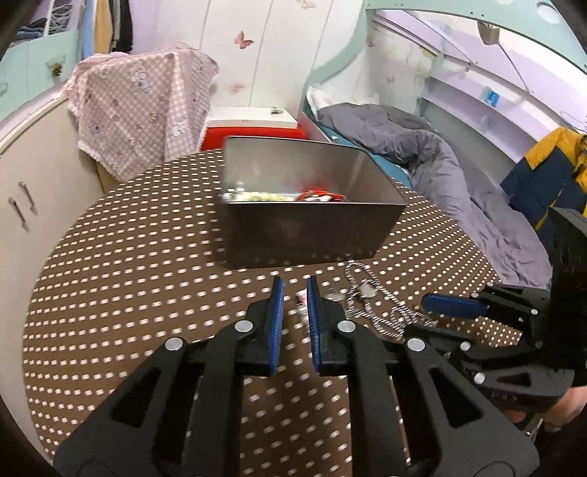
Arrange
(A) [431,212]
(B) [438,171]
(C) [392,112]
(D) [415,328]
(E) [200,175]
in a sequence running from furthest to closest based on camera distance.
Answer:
(C) [392,112]
(B) [438,171]
(A) [431,212]
(E) [200,175]
(D) [415,328]

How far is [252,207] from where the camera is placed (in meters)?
0.130

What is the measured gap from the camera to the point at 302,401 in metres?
0.110

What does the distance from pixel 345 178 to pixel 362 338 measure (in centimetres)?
20.1

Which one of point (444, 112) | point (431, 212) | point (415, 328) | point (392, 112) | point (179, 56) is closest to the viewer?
point (415, 328)

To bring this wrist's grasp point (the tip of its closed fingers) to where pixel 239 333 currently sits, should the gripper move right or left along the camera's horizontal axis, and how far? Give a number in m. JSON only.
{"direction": "left", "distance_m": 0.020}

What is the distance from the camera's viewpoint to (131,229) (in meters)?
0.170

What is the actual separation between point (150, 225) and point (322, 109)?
135.3 centimetres

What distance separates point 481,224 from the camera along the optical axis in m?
0.712

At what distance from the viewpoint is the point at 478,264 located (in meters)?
0.239

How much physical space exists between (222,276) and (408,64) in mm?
2102

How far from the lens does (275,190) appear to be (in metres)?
0.239

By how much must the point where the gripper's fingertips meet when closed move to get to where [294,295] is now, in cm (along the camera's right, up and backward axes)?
(0.0, -1.7, -3.5)

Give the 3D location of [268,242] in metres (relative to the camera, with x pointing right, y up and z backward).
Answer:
(-0.018, -0.011, -0.156)

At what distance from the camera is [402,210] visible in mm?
165

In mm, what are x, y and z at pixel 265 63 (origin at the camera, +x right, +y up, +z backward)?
(-195, 1086, -1211)

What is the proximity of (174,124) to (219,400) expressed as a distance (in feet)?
2.765

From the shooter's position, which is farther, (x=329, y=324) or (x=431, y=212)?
(x=431, y=212)

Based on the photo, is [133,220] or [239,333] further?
[133,220]

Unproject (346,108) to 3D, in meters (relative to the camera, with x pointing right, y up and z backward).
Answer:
(0.334, 0.761, -1.289)

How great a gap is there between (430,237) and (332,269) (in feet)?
0.511

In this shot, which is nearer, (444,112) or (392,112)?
(392,112)

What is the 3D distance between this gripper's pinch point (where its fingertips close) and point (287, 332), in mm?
40

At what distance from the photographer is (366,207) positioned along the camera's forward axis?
0.152 m

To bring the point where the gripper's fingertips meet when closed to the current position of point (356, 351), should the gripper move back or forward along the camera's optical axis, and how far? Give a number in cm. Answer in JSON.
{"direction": "back", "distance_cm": 6.7}

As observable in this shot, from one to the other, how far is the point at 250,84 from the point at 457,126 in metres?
1.642

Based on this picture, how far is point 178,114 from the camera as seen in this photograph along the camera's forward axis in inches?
25.68
